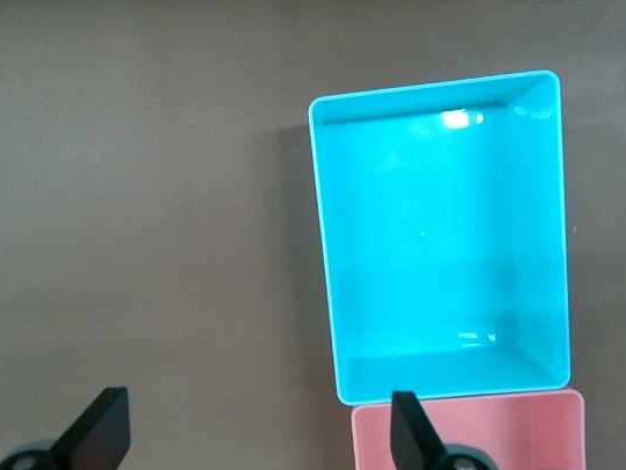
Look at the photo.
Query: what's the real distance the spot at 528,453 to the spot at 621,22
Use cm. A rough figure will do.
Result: It's about 53cm.
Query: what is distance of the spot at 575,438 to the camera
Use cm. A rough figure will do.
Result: It's roughly 49cm from the lens.
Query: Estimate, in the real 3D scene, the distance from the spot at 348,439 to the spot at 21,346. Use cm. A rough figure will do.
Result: 45cm or so.
